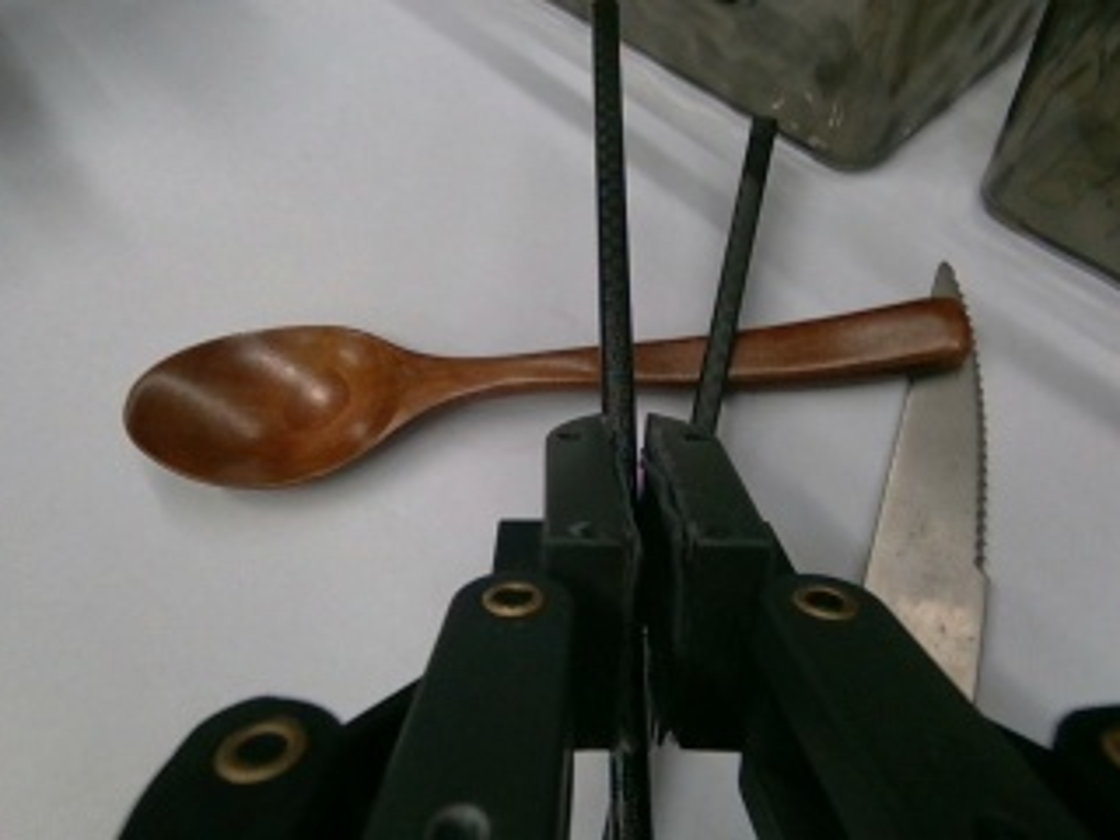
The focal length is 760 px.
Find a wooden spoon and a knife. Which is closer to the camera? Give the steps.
Wooden spoon: at (264, 407), depth: about 17.2 cm
Knife: at (929, 579), depth: about 13.7 cm
Compare the depths: 13.7 < 17.2
Closer to the camera: knife
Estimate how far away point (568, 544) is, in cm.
7.3
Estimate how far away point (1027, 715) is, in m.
0.125
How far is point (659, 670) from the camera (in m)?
0.080
